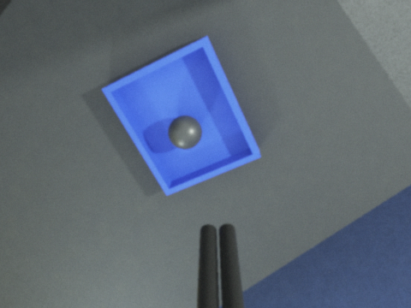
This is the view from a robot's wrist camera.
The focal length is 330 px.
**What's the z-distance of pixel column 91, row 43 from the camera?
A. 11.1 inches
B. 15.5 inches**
B

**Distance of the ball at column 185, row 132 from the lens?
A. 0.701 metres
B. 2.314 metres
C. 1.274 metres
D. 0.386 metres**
D

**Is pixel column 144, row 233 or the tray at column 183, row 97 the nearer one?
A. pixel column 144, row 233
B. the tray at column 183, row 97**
B

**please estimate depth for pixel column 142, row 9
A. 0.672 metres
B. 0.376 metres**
B

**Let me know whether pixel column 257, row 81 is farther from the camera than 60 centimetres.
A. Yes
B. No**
B

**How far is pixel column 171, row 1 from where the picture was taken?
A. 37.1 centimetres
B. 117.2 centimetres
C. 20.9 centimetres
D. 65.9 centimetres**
A

